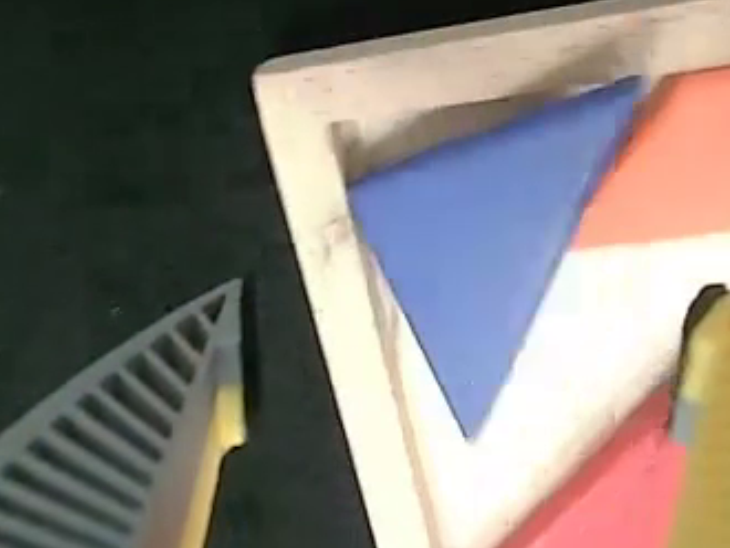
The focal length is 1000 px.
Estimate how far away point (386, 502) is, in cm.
17.8
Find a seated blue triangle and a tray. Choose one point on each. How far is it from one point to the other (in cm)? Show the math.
Seated blue triangle: pixel (476, 226), depth ≈ 15.2 cm
Tray: pixel (308, 222), depth ≈ 15.9 cm
Offset across the image ≈ 2.5 cm
Depth offset = 15.9 - 15.2 = 0.7 cm
Straight-line distance = sqrt(offset across the image^2 + depth offset^2) = sqrt(2.5^2 + 0.7^2) = 2.6 cm
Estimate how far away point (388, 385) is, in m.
0.168
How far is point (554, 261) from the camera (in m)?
0.152
